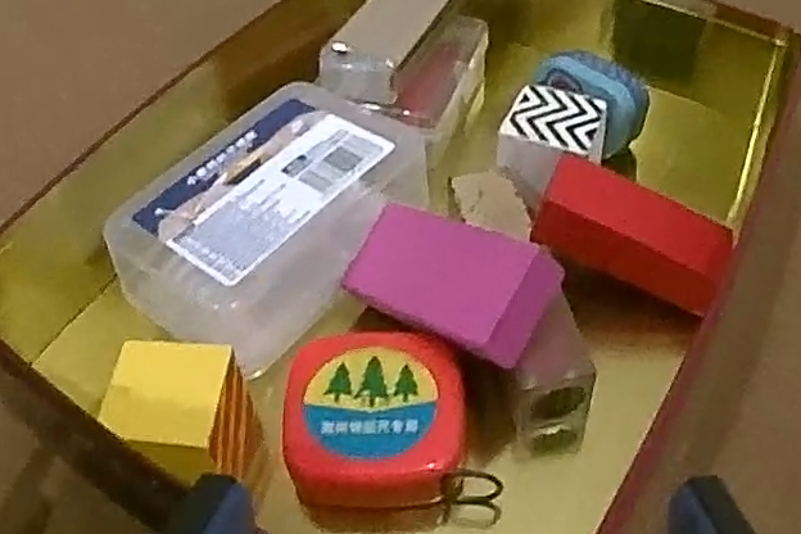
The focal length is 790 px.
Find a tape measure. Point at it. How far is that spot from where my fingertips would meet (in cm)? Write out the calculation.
Where the fingertips would meet: pixel (469, 489), depth ≈ 12.9 cm
Tape measure: pixel (376, 421), depth ≈ 21.4 cm
Forward = object depth − fingertip depth = 21.4 − 12.9 = 8.5 cm
Right of the fingertips ≈ -2.5 cm
Down from the fingertips ≈ 0.5 cm
Distance = √(forward² + right² + down²) = √(8.5² + (-2.5)² + 0.5²) = 8.9 cm
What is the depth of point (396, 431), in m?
0.212
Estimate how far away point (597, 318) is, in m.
0.260
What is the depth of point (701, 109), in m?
0.326
